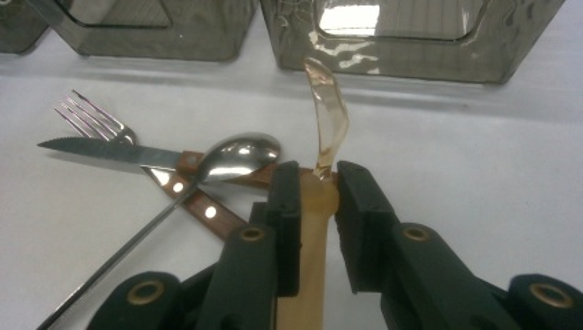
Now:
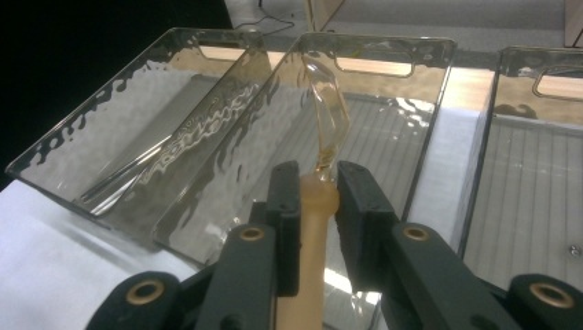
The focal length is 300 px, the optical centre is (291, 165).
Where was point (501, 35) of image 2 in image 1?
out of view
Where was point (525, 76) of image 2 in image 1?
out of view
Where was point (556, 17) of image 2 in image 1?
out of view
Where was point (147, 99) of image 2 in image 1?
out of view
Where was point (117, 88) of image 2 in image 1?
out of view
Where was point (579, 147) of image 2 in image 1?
out of view
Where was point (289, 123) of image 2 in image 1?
out of view
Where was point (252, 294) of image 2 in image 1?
on the gripper
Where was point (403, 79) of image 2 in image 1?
out of view
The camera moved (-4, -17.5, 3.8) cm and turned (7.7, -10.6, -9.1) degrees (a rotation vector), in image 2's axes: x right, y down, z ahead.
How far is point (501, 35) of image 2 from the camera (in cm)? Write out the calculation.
In image 1: out of view, so can't triangulate
Depth by eye ≈ 151.7 cm
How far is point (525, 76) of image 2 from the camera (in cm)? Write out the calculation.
In image 1: out of view, so can't triangulate
Depth by eye ≈ 25.5 cm
